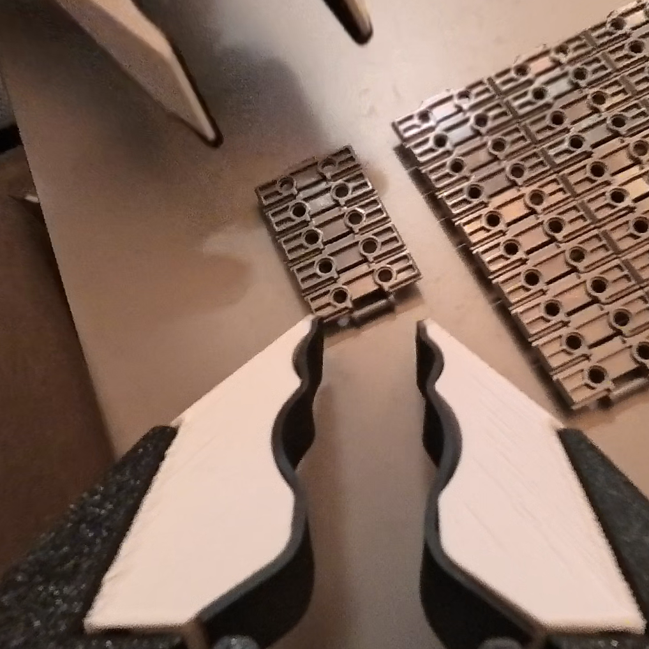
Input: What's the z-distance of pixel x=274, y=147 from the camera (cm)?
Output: 20.7 centimeters
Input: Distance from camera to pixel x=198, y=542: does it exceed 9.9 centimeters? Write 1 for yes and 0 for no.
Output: 0
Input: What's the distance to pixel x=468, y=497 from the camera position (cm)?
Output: 7.6 centimeters
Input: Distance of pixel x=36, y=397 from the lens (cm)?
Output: 17.4 centimeters
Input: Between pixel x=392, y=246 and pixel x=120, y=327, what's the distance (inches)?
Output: 3.9 inches
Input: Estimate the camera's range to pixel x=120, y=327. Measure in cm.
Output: 19.0 centimeters
